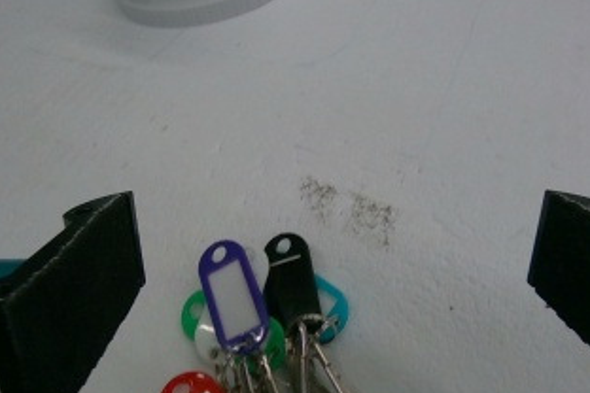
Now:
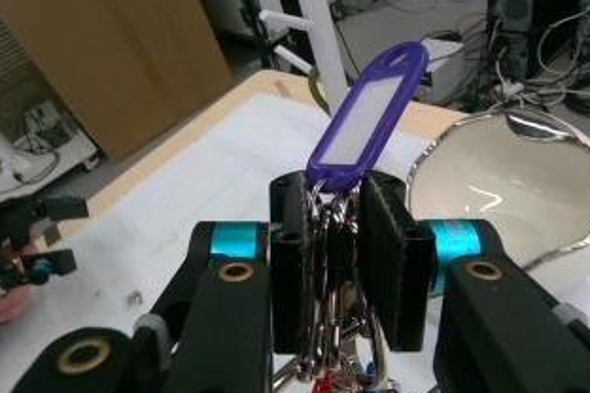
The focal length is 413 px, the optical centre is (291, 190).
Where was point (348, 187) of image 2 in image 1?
moved
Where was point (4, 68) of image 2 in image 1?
out of view
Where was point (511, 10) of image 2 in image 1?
out of view
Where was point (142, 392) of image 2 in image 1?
on the gripper
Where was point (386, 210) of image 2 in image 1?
on the gripper
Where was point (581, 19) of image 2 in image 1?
out of view
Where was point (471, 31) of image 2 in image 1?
out of view
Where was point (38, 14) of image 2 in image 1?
out of view
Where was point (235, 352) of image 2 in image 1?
on the gripper
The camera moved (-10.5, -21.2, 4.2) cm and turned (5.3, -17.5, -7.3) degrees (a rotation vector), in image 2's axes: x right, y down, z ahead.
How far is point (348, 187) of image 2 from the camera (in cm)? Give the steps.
Same point in image 1: it moved, so can't triangulate
Estimated depth ≈ 11.0 cm
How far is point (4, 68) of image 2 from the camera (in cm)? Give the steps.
Same point in image 1: out of view, so can't triangulate
Estimated depth ≈ 224.5 cm
